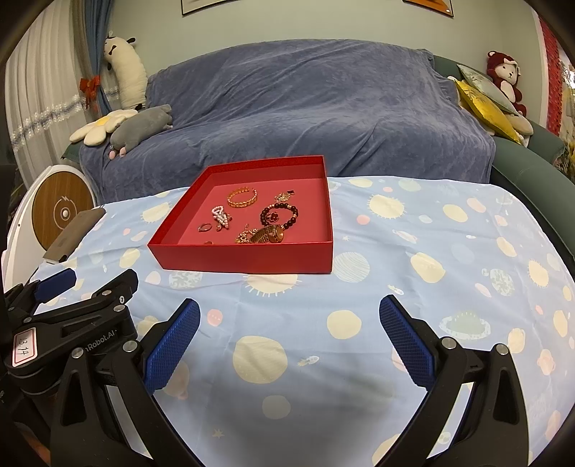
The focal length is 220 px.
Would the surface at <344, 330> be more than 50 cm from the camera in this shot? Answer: Nope
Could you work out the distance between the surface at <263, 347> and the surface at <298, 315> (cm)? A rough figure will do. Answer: Approx. 5 cm
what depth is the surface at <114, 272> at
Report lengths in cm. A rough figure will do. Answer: Approx. 28 cm
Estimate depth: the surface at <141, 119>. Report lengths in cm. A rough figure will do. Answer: Approx. 94 cm
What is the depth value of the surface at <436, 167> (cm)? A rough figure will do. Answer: Approx. 75 cm
